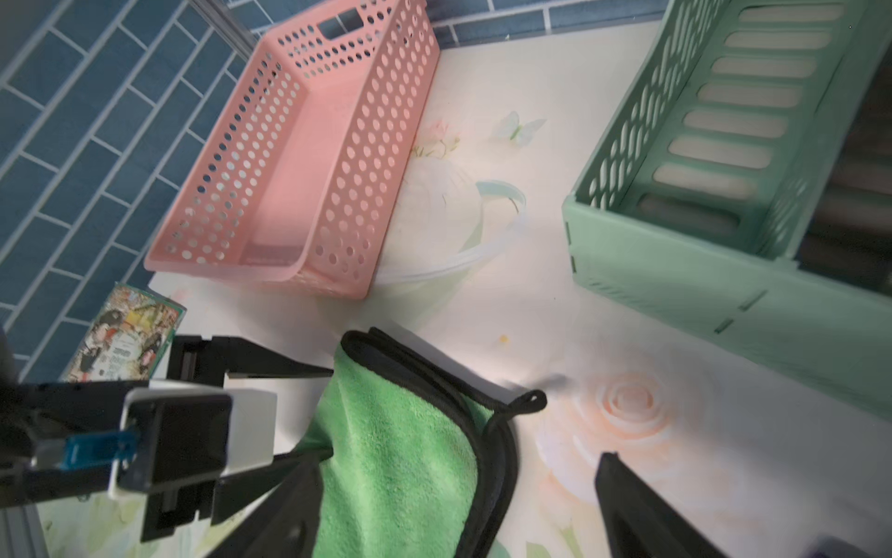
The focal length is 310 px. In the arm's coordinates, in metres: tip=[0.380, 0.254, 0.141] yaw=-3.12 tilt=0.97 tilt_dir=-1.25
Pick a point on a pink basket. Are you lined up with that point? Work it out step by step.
Pink basket: pixel (280, 212)
Where the gripper would land if lowered vertically: (530, 458)
Gap right in the picture ≈ -0.298 m
Gap up in the picture ≈ 0.268 m
Picture right, in the arm's axes = (cos(yaw), sin(yaw)) = (cos(-3.12), sin(-3.12)) = (-1.000, -0.022)
Picture up, in the arm's axes = (-sin(yaw), cos(yaw)) = (0.022, -1.000)
Move = gap right · picture right + gap up · picture up = -0.298 · (-1.000, -0.022) + 0.268 · (0.022, -1.000) = (0.304, -0.261) m
Goal = tip + move = (0.380, 0.254) + (0.304, -0.261) = (0.684, -0.007) m
Distance to move = √(0.304² + (-0.261)²) = 0.401 m
Lined up (within 0.02 m)? 0.401 ≥ 0.02, so no
